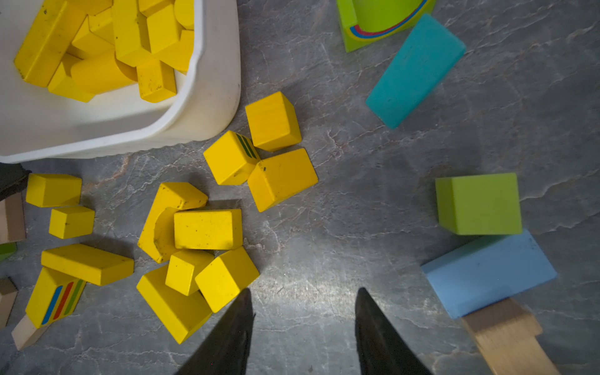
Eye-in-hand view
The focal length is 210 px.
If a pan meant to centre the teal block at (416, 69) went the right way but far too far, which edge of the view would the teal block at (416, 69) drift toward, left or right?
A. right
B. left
B.
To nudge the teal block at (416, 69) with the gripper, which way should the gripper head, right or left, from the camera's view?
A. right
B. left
A.
